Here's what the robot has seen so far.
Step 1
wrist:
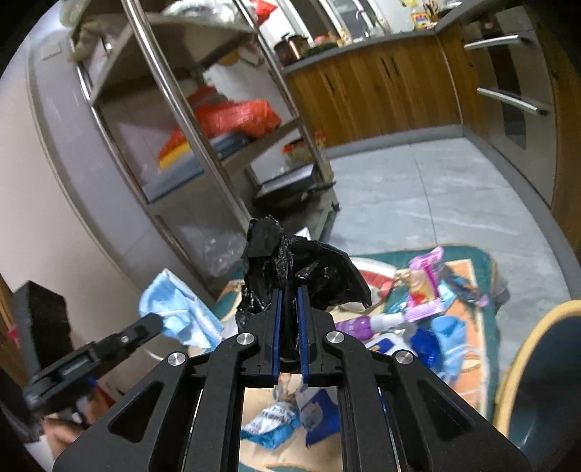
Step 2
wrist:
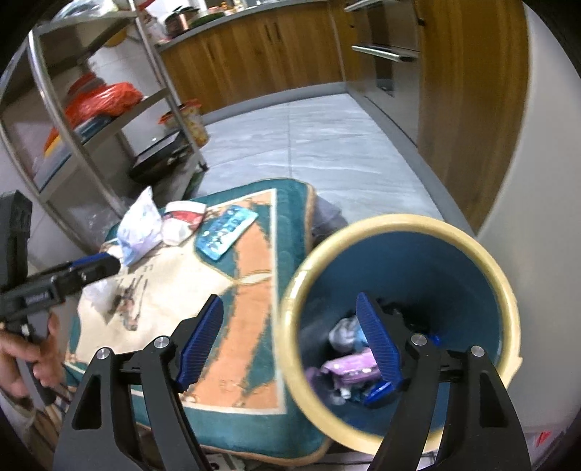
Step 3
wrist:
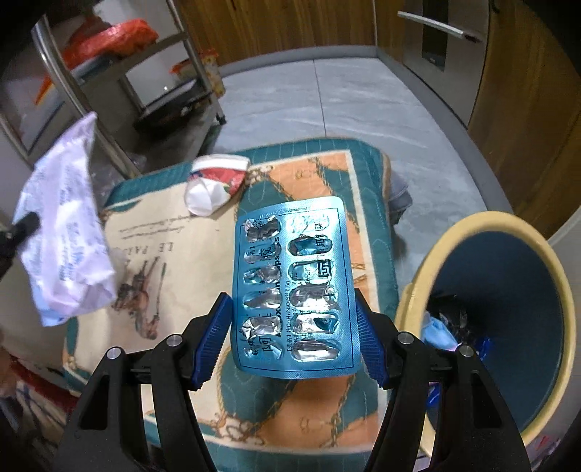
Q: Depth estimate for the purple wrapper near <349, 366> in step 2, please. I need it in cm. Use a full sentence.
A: Seen from the camera, the purple wrapper near <349, 366> in step 2 lies at a depth of 26.6 cm.
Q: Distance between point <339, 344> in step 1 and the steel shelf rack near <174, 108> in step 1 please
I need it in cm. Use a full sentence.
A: The estimated distance from the steel shelf rack near <174, 108> in step 1 to point <339, 344> in step 1 is 45.1 cm.
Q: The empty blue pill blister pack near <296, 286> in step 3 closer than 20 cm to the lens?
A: yes
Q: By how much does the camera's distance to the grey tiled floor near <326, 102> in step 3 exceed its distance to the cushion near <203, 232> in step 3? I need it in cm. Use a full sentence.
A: From the viewpoint, the grey tiled floor near <326, 102> in step 3 is farther than the cushion near <203, 232> in step 3 by approximately 53.0 cm.
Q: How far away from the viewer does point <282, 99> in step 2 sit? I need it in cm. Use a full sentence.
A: The camera's distance to point <282, 99> in step 2 comes out to 140.4 cm.
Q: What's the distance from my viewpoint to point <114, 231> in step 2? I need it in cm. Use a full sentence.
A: Point <114, 231> in step 2 lies at roughly 44.5 cm from the camera.
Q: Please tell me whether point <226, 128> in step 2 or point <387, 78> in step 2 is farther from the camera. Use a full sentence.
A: Comparing point <226, 128> in step 2 with point <387, 78> in step 2, the object at greater depth is point <226, 128> in step 2.
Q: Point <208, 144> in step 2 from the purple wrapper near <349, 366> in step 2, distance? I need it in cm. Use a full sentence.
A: As the crow flies, point <208, 144> in step 2 to the purple wrapper near <349, 366> in step 2 is 135.6 cm.
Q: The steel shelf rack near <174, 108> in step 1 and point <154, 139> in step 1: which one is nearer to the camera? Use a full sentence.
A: Measured from the camera, the closer of the steel shelf rack near <174, 108> in step 1 and point <154, 139> in step 1 is the steel shelf rack near <174, 108> in step 1.
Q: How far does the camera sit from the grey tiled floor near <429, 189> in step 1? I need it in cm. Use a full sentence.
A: The image puts the grey tiled floor near <429, 189> in step 1 at a depth of 85.3 cm.
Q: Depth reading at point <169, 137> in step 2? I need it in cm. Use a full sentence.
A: The image puts point <169, 137> in step 2 at a depth of 82.8 cm.
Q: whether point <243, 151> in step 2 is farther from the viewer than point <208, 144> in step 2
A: no
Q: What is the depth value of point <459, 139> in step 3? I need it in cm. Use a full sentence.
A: From the lens, point <459, 139> in step 3 is about 50.9 cm away.
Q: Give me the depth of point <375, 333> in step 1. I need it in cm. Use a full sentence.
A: From where the picture was taken, point <375, 333> in step 1 is about 23.4 cm away.
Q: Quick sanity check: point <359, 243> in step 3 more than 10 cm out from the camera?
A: yes
